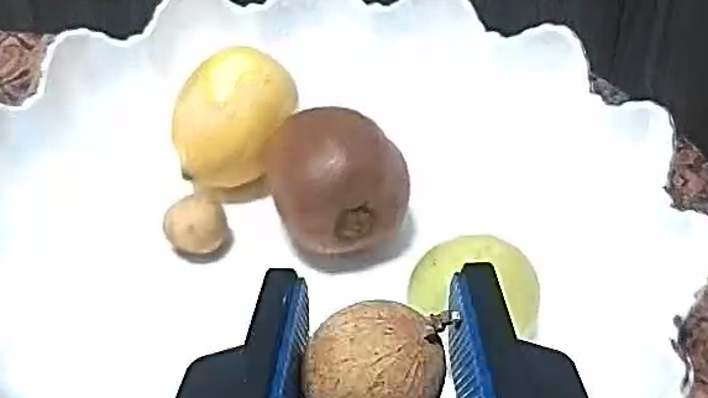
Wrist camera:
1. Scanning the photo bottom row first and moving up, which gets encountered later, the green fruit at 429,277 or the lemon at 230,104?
the lemon
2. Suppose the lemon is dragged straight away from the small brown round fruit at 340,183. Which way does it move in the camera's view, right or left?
left
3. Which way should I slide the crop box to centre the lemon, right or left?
left
